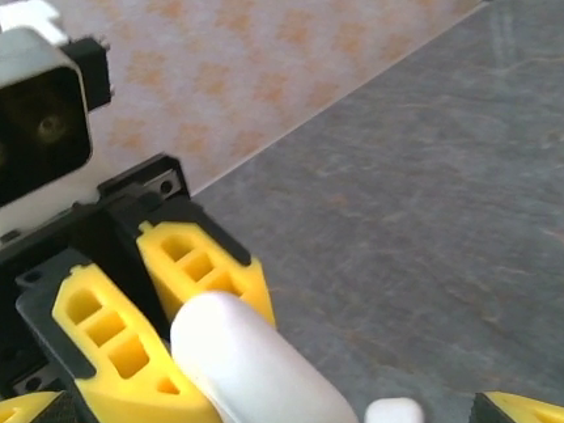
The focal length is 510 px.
From the lens, the case @ (x=264, y=392) is about 12.4 centimetres away.
The z-distance from the camera to the spot at pixel (x=351, y=93) is 74.3 centimetres.
Measured from the camera, the spot at pixel (x=487, y=203) is 51.1 centimetres away.
